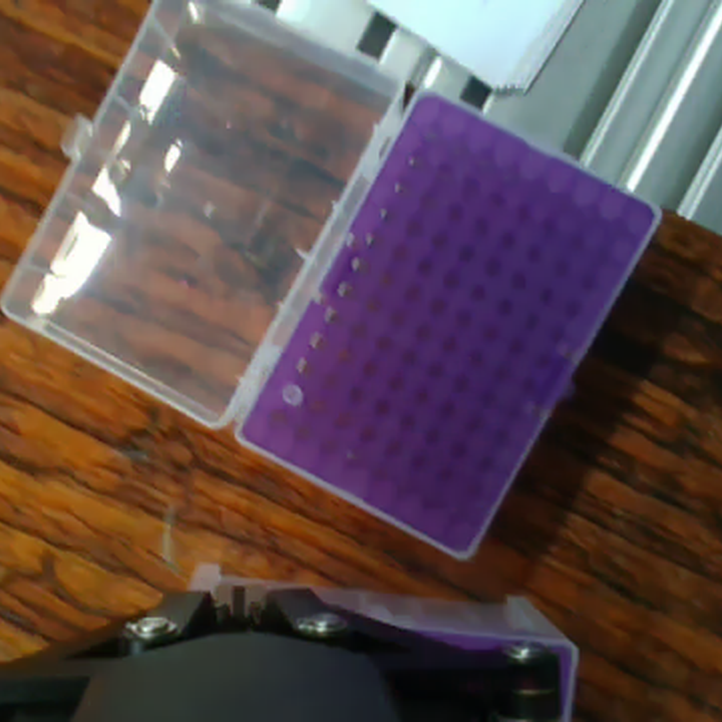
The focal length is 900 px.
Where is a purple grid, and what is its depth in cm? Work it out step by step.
Pixel: (452, 343)
Endpoints: (357, 496), (540, 154)
Size in pixels = sqrt((540 - 357)^2 + (496 - 154)^2) = 388 px
True size: about 11.7 cm
Depth = focal length * true size / size in pixels = 900 * 11.7 / 388 = 27.1 cm
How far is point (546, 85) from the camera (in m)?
0.319
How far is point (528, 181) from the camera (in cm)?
27.3
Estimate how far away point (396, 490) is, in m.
0.278
